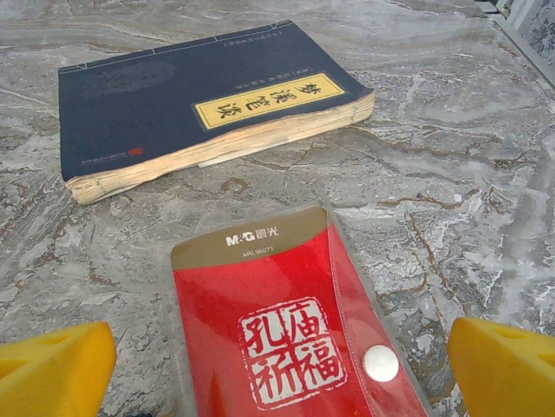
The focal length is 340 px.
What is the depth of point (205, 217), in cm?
17.7
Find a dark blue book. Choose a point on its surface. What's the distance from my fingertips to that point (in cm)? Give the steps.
Where the fingertips would meet: at (282, 337), depth ~ 9.3 cm
Dark blue book: at (199, 95), depth ~ 21.8 cm
Forward = object depth - fingertip depth = 21.8 - 9.3 = 12.5 cm
Right of the fingertips ~ -5.2 cm
Down from the fingertips ~ -10.8 cm
Distance = sqrt(forward**2 + right**2 + down**2) = sqrt(12.5**2 + (-5.2)**2 + (-10.8)**2) = 17.3 cm
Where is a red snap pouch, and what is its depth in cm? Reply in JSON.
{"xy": [295, 339], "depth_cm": 13.2}
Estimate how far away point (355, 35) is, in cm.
29.1
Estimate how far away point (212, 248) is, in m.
0.158
